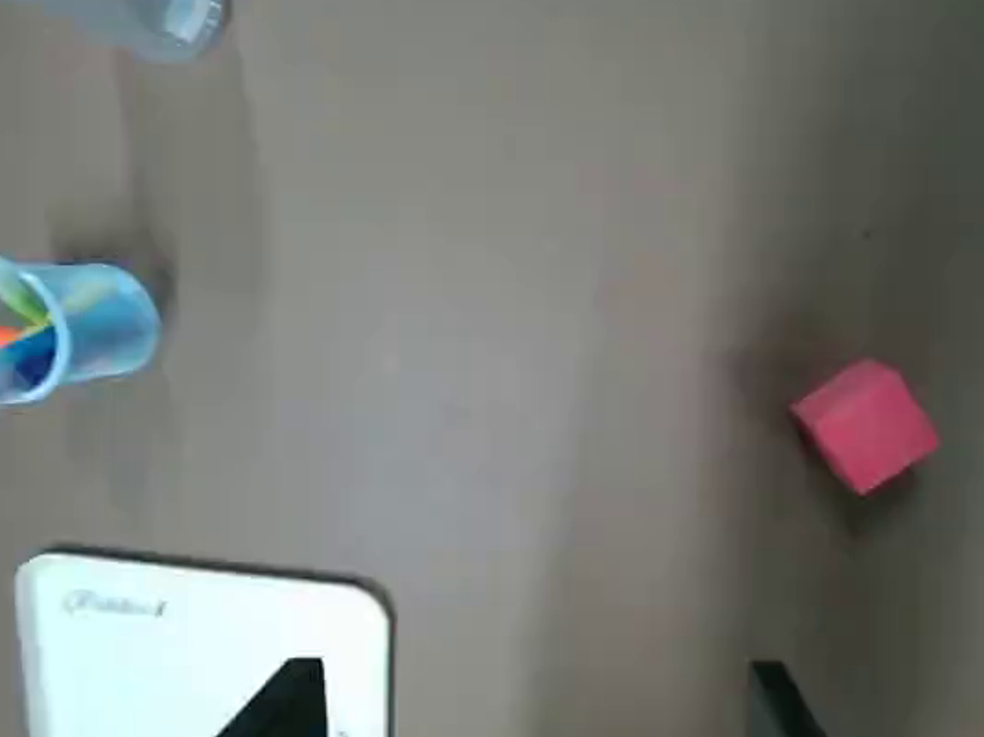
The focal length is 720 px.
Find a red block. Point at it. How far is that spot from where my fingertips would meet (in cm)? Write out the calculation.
Where the fingertips would meet: pixel (540, 671), depth ≈ 15.6 cm
Red block: pixel (863, 419), depth ≈ 45.9 cm
Ahead = object depth - fingertip depth = 45.9 - 15.6 = 30.3 cm
Right of the fingertips ≈ 19.2 cm
Down from the fingertips ≈ -6.4 cm
Total distance = √(ahead² + right² + down²) = √(30.3² + 19.2² + (-6.4)²) = 36.4 cm
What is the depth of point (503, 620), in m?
0.575
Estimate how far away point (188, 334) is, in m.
0.535
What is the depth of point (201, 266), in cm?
52.2
